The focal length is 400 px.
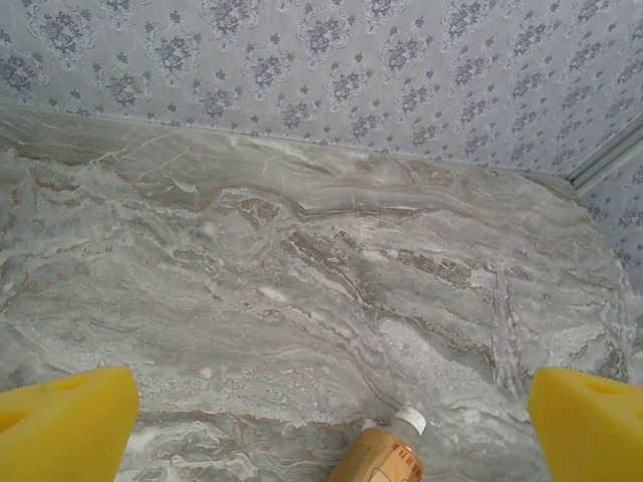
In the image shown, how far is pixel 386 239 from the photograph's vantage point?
0.564 metres

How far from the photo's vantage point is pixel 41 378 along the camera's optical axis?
0.340 metres

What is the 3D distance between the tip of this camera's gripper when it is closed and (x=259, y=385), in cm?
33.2

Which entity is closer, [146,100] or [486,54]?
[146,100]

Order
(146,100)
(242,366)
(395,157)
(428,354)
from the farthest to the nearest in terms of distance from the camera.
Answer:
(395,157) > (146,100) > (428,354) > (242,366)

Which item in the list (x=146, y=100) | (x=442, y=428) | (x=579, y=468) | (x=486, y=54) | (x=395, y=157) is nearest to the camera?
(x=579, y=468)

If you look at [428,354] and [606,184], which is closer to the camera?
[428,354]

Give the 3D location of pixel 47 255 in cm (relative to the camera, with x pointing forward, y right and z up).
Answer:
(39.8, -28.4, -1.4)

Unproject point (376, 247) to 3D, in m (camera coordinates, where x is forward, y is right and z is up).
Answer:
(0.550, 0.069, -0.008)

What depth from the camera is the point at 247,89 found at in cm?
54.1

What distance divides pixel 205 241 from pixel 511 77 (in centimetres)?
51.9

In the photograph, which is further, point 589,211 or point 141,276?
point 589,211

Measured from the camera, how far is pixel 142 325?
0.392 m

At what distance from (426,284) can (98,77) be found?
0.501m

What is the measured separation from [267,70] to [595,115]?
606mm

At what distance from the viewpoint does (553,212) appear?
2.441ft

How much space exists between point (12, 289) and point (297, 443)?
309 mm

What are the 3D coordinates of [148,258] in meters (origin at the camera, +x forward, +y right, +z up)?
(0.432, -0.196, -0.019)

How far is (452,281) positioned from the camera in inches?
22.16

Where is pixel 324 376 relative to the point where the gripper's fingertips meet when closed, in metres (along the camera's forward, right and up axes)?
(0.333, -0.004, -0.110)

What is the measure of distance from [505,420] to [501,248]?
10.78 inches

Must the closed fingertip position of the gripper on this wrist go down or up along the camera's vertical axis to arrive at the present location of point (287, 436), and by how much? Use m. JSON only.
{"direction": "down", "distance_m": 0.154}

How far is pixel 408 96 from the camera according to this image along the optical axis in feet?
1.975

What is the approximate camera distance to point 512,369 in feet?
1.688

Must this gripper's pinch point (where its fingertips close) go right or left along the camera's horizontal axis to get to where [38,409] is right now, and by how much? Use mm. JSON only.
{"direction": "left", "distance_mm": 53}

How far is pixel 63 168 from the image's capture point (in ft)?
1.496

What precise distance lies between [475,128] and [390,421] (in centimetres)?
51.3
